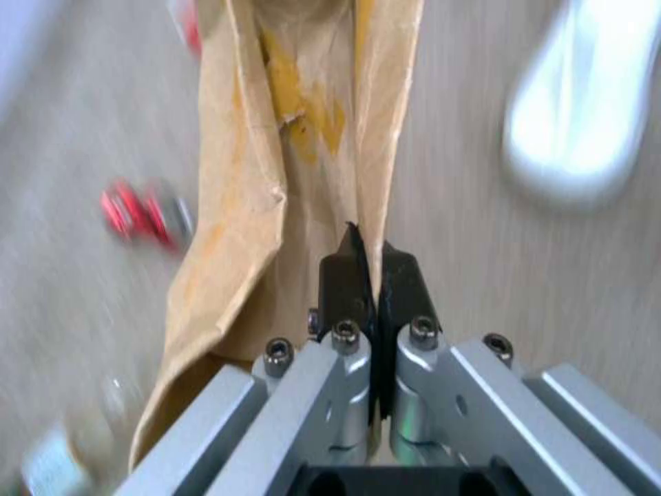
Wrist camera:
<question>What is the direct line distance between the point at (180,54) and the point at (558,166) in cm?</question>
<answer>approx. 59.7 centimeters</answer>
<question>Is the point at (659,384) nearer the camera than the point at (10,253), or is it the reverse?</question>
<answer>the point at (659,384)</answer>
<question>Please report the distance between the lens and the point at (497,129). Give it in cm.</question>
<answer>approx. 35.3 centimeters</answer>
